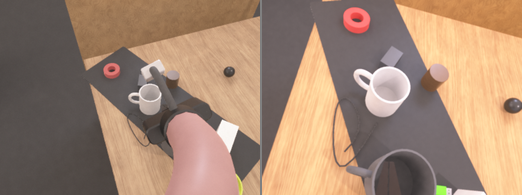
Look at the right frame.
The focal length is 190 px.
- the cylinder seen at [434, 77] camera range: 38.8 cm
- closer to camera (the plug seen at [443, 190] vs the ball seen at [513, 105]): The plug
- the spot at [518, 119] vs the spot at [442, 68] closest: The spot at [442, 68]
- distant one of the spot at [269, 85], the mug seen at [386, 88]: The spot at [269, 85]
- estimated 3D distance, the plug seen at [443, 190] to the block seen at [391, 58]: 28.3 cm
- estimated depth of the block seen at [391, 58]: 40.5 cm
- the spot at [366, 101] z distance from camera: 36.7 cm
